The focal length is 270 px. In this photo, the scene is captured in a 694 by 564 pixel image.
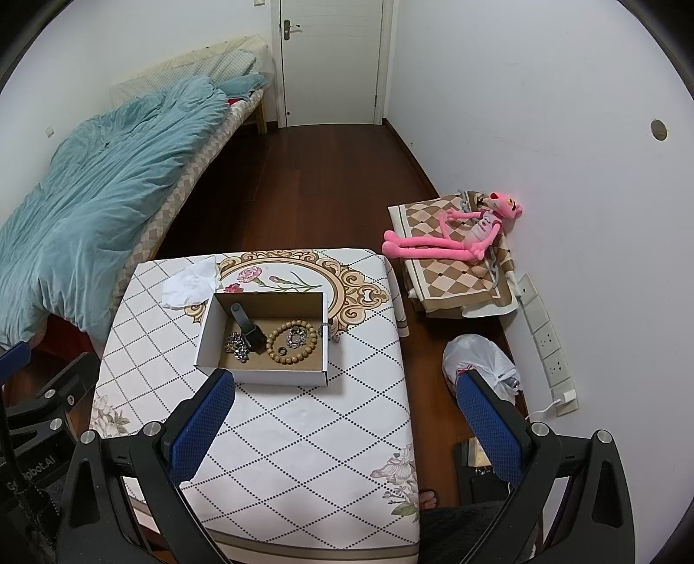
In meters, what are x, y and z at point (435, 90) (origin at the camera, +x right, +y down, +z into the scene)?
(0.472, -1.070, 1.033)

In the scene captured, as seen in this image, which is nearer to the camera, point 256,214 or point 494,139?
point 494,139

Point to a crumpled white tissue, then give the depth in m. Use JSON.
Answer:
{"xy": [191, 284], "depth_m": 0.453}

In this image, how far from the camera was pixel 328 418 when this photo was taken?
1.120ft

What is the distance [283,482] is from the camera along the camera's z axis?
285 millimetres

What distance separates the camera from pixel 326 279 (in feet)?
1.570

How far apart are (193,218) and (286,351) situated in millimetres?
1238

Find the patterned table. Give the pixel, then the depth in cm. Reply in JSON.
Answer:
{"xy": [304, 434], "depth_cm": 32.7}

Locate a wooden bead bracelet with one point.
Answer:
(293, 341)

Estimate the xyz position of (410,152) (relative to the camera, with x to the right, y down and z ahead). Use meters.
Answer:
(0.437, -0.957, 1.585)

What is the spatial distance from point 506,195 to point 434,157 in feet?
2.362

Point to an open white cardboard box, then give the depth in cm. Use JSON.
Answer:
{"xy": [263, 376], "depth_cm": 32.8}

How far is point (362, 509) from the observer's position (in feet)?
0.874

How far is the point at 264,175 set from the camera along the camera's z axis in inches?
58.50

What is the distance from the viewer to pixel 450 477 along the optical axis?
623 millimetres

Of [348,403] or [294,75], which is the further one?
[294,75]

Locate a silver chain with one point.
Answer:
(237, 345)

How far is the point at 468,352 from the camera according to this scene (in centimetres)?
74.2

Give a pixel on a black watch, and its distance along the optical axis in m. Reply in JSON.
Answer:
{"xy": [247, 323], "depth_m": 0.366}

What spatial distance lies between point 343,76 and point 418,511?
2495 millimetres

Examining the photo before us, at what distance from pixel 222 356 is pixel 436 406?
2.167 feet

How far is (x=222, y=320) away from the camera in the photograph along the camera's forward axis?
0.399m

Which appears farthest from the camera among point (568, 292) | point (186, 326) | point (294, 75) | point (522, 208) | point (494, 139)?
point (294, 75)
